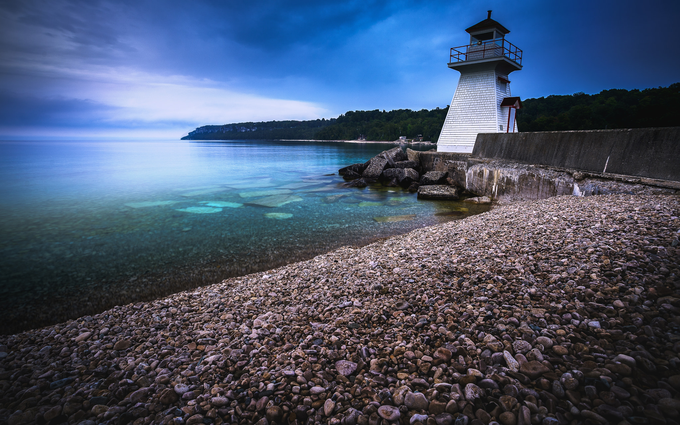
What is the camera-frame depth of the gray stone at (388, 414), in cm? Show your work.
Opposite edges: (377, 412), (400, 412)
Actual size across the line of sight ≈ 17.4 cm
Size in pixels = 400 − 377 = 23 px
Focal length ≈ 280 px
Depth = focal length × actual size ÷ size in pixels = 280 × 17.4 ÷ 23 = 211.8 cm
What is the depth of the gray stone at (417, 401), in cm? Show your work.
Opposite edges: (404, 402), (428, 402)
Actual size across the line of sight ≈ 19.4 cm
Size in pixels = 428 − 404 = 24 px
Depth = focal length × actual size ÷ size in pixels = 280 × 19.4 ÷ 24 = 226.3 cm
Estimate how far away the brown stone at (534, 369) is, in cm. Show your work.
Opposite edges: (519, 369), (549, 370)
Actual size across the line of sight ≈ 25.2 cm
Size in pixels = √((549 − 519)² + (370 − 369)²) = 30 px
Depth = focal length × actual size ÷ size in pixels = 280 × 25.2 ÷ 30 = 235.2 cm
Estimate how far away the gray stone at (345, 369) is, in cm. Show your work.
Opposite edges: (335, 367), (357, 367)
Actual size across the line of sight ≈ 21.0 cm
Size in pixels = 357 − 335 = 22 px
Depth = focal length × actual size ÷ size in pixels = 280 × 21.0 ÷ 22 = 267.3 cm
